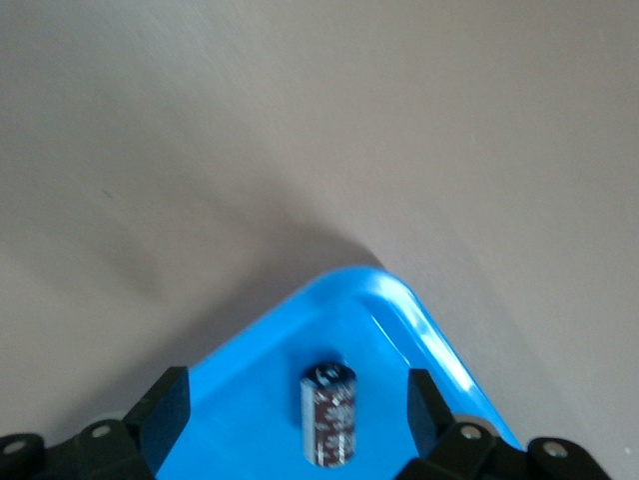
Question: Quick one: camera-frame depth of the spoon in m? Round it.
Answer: Spoon not found

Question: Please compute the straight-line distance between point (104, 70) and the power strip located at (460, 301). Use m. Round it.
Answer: Not in view

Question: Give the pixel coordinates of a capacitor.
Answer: (329, 415)

